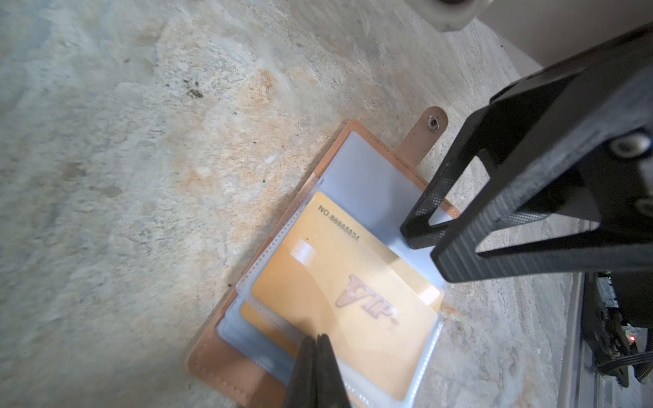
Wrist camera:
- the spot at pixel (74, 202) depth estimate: 0.083 m
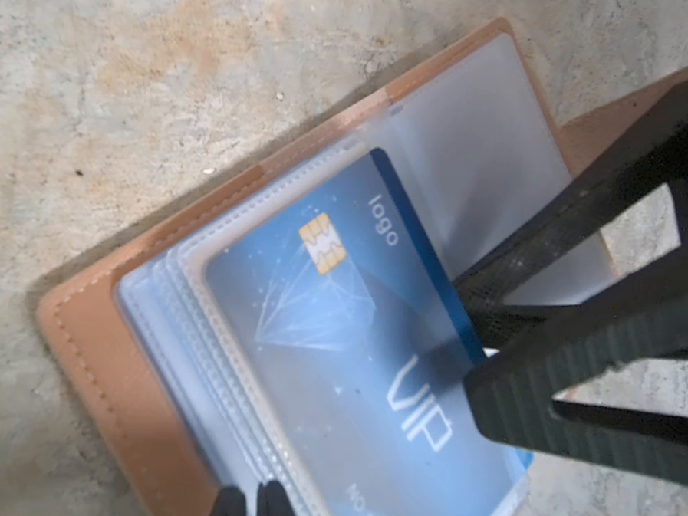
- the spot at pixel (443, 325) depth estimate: 0.131 m
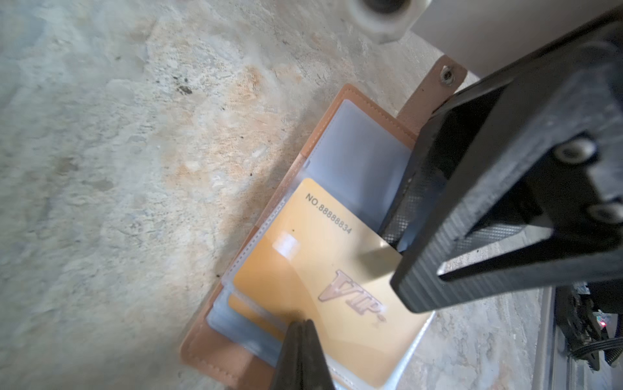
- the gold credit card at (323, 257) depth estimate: 0.092 m
